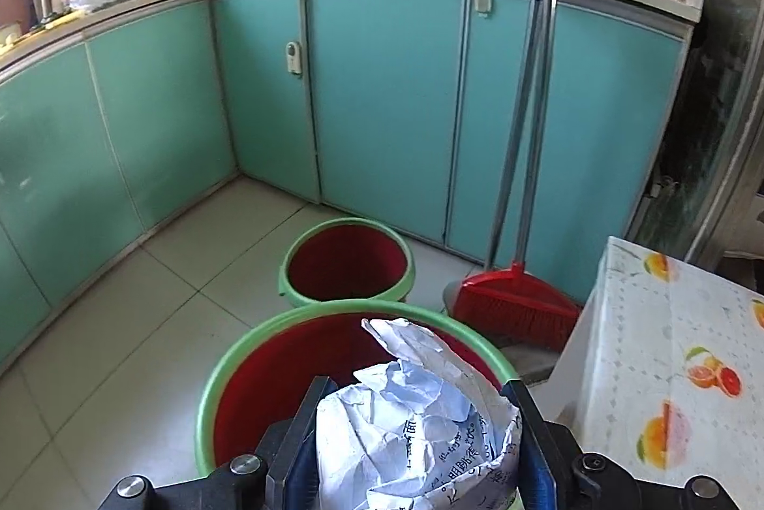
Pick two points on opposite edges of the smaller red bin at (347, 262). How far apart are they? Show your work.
Real span ≈ 24.7 cm
Edges: (281, 264), (412, 256)
Apparent span = √((412 − 281)² + (264 − 256)²) = 131 px
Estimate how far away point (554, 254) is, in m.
0.917
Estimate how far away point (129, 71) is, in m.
0.802
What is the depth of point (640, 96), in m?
0.599
